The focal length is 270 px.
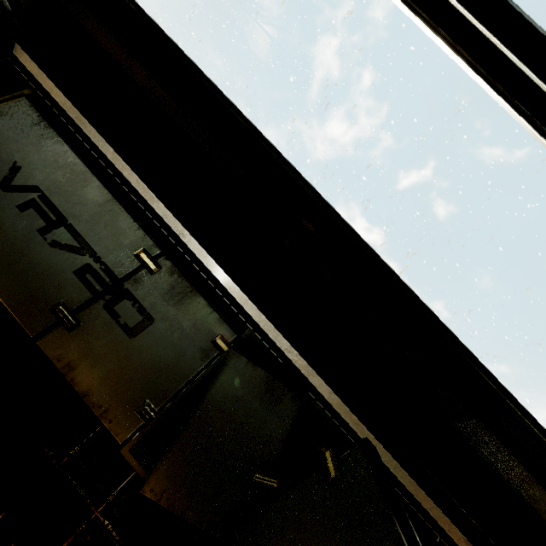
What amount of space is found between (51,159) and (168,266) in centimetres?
74

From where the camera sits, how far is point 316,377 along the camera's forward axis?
3.97ft

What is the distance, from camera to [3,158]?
3.97 ft

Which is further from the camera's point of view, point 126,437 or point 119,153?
point 119,153

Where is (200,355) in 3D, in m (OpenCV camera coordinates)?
(-0.31, 0.35, 1.17)

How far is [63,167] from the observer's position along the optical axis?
1.27 metres

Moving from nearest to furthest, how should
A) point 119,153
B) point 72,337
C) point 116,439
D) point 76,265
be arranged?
point 116,439, point 72,337, point 76,265, point 119,153

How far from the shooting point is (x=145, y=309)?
1.17 metres

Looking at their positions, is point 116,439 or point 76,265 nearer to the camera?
point 116,439

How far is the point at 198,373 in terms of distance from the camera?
1.14 m

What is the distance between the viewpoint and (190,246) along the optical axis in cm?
127

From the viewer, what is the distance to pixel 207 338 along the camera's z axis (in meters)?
1.20

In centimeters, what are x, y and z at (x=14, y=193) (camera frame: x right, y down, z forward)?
(-111, -34, 117)

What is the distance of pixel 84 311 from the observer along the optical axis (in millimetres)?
1104

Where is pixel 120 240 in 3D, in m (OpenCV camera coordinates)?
(-0.69, -0.15, 1.23)

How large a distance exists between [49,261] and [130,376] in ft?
1.92

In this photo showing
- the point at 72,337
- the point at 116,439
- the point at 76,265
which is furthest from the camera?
the point at 76,265

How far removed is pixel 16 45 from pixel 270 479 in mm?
2300

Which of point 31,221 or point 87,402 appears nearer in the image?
point 87,402

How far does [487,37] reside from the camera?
81 cm

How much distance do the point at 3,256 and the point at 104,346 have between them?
54 cm

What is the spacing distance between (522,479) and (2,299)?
6.87 feet

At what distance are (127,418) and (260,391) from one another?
0.52 m
